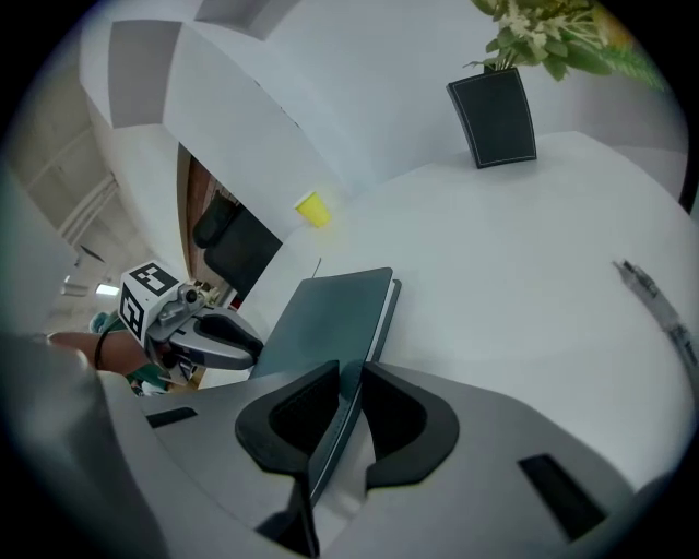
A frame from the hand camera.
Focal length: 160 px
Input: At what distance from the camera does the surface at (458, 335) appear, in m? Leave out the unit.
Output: 0.089
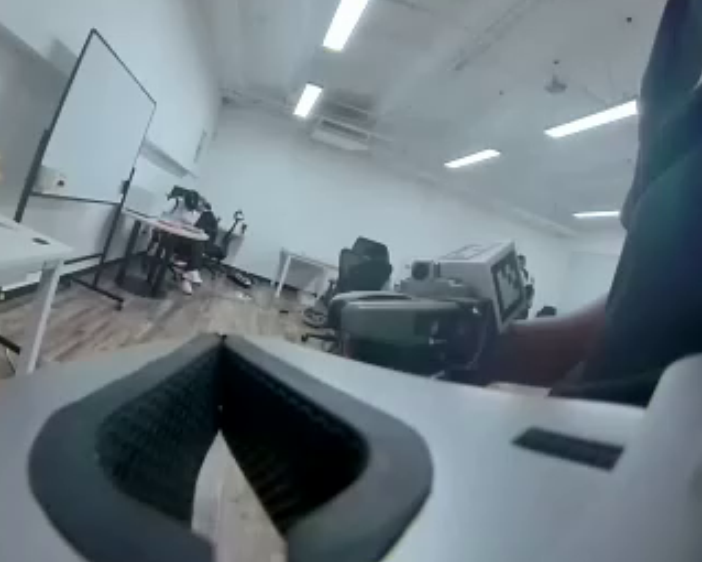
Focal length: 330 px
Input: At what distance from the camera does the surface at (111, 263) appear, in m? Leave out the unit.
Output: 3.090
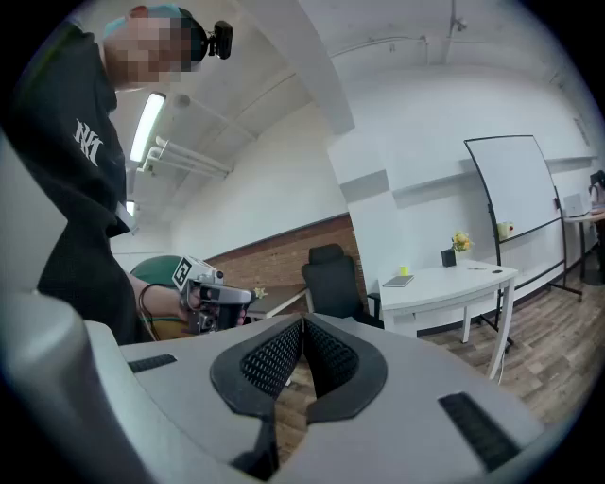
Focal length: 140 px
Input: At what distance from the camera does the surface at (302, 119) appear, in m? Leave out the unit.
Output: 1.523
